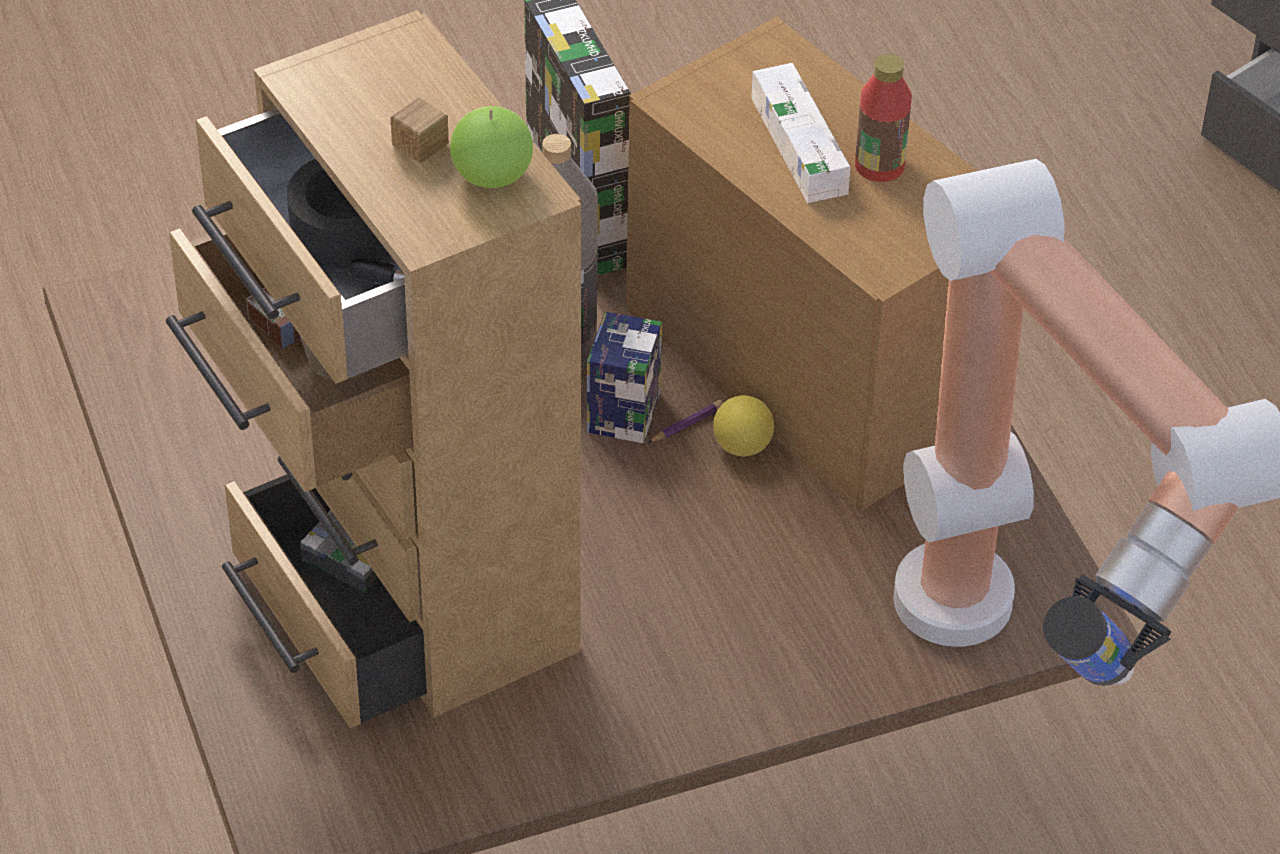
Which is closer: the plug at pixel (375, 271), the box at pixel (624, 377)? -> The plug.
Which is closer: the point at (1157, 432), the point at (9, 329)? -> The point at (1157, 432).
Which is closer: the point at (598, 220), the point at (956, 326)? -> The point at (956, 326).
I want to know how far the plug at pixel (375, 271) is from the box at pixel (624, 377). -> Approximately 0.57 meters.
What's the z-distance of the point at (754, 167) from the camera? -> Approximately 3.42 meters.
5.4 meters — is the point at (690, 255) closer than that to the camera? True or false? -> True.
